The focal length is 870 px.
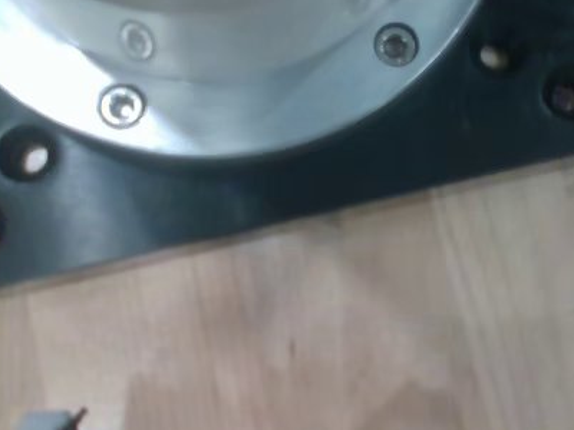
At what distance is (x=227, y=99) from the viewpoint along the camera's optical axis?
0.17 m

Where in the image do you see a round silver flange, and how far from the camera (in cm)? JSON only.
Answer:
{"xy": [251, 115], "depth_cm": 16.6}

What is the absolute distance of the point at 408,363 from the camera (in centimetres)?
17.3

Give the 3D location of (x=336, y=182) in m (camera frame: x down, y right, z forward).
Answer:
(-0.006, 0.010, 0.175)

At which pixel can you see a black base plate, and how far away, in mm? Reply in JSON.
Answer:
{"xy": [253, 189], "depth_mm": 176}

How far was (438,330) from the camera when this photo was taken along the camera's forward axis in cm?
17.4

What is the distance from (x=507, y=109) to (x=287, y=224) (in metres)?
0.05

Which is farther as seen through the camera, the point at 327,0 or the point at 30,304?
the point at 30,304

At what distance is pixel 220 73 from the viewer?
0.17 meters

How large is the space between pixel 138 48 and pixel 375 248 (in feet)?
0.20

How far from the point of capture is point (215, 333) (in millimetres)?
176

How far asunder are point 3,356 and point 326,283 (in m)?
0.07

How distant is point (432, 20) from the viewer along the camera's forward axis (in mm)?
166

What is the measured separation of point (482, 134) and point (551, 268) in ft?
0.10

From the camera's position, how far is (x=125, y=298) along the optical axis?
0.18 m

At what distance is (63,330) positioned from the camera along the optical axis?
17.9cm

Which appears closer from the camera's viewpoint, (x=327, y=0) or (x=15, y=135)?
(x=327, y=0)

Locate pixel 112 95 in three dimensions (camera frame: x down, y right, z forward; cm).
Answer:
(-2.3, -3.3, 16.9)
